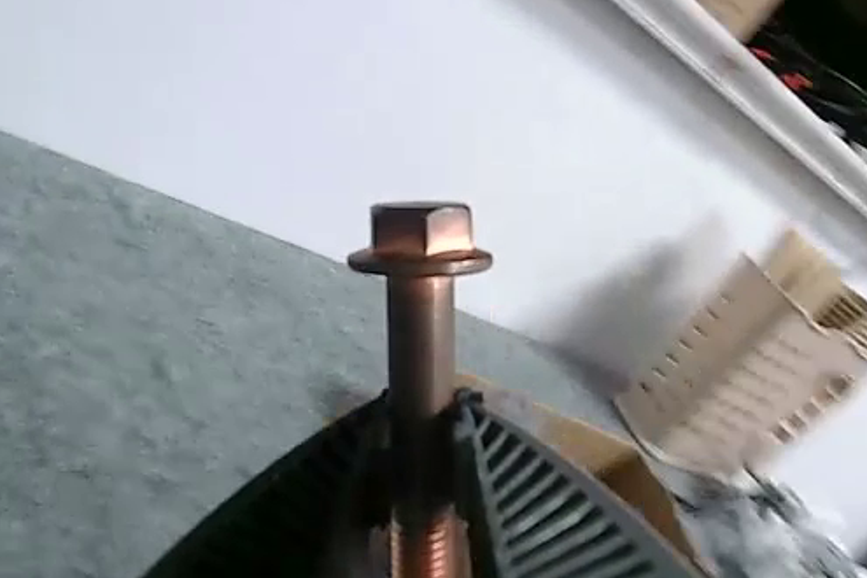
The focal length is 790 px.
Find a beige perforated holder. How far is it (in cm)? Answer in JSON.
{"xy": [776, 349], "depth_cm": 57.2}
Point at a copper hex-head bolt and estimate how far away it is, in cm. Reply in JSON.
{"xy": [422, 244], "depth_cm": 10.8}
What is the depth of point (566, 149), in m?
0.554
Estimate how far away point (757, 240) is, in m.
0.688
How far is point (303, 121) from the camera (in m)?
0.466
